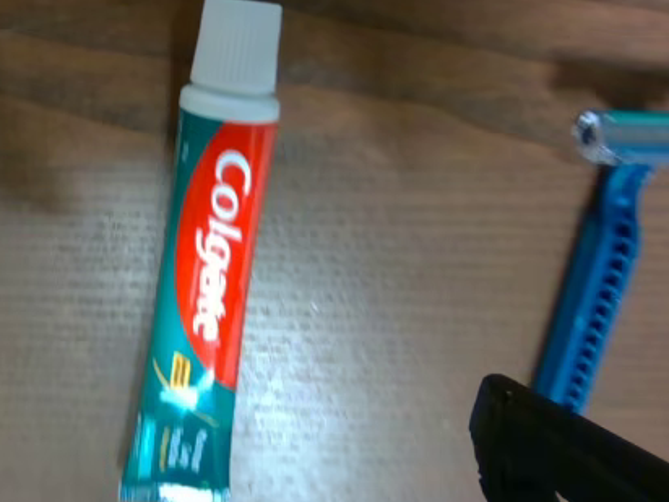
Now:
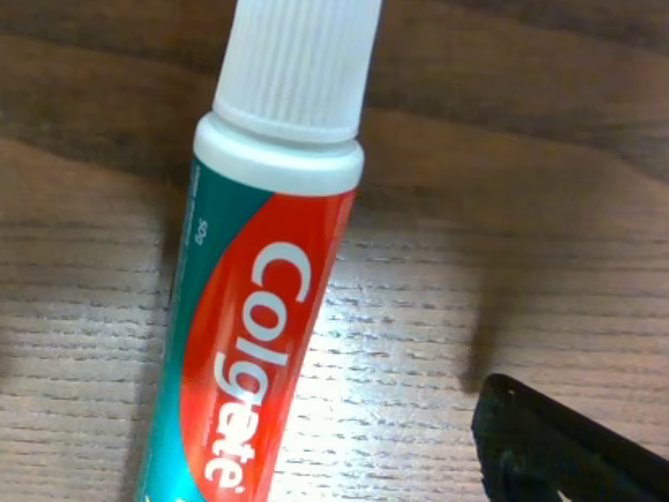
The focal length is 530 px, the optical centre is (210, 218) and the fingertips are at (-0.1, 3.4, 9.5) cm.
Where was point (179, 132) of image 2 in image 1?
[170, 102]
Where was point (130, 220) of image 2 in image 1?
[141, 163]
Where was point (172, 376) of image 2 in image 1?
[170, 253]
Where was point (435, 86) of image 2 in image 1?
[329, 70]
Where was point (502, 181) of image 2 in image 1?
[377, 130]
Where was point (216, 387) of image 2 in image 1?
[197, 256]
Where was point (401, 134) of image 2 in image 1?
[311, 100]
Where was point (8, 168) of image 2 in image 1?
[61, 130]
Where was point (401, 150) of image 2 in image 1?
[312, 111]
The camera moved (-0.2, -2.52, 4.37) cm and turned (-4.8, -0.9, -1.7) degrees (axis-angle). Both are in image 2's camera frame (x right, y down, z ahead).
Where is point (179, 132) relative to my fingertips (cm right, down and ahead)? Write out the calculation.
Same point in image 1: (170, 102)
Lens distortion: small
Without the rotation = (170, 102) rotated by (4.8, 0.9, 1.7) degrees = (182, 54)
Shift in y = 54 − 132 = -78 px
Pixels from centre = 54 − 218 = -164 px
Depth = (focal length × move down − pixels from centre × move ahead) ÷ shift = (530 × (-2.52) − (-164) × 4.37) ÷ (-78) = (-1335.6 − (-716.68)) ÷ (-78) = -618.92 ÷ (-78) = 7.9 cm
Right of the camera = (x − centre x) × depth ÷ focal length = (179 − 210) × 7.9 ÷ 530 = -0.5 cm
Down from the camera = (y − centre y) × depth ÷ focal length = (132 − 218) × 7.9 ÷ 530 = -1.3 cm
From the fingertips = (right, down, depth) − fingertips = (-0.5, -1.3, 7.9) − (-0.1, 3.4, 9.5) = (-0.4, -4.7, -1.6) cm
Between the fingers? no
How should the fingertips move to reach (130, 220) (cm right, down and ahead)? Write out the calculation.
Same point in image 1: (141, 163)
Lens distortion: small
Without the rotation = (141, 163) rotated by (4.8, 0.9, 1.7) degrees = (151, 116)
Shift in y = 116 − 220 = -104 px
Pixels from centre = 116 − 218 = -102 px
Depth = (focal length × move down − pixels from centre × move ahead) ÷ shift = (530 × (-2.52) − (-102) × 4.37) ÷ (-104) = (-1335.6 − (-445.74)) ÷ (-104) = -889.86 ÷ (-104) = 8.6 cm
Right of the camera = (x − centre x) × depth ÷ focal length = (130 − 210) × 8.6 ÷ 530 = -1.3 cm
Down from the camera = (y − centre y) × depth ÷ focal length = (220 − 218) × 8.6 ÷ 530 = 0.0 cm
From the fingertips = (right, down, depth) − fingertips = (-1.3, 0.0, 8.6) − (-0.1, 3.4, 9.5) = (-1.2, -3.4, -0.9) cm
Between the fingers? no
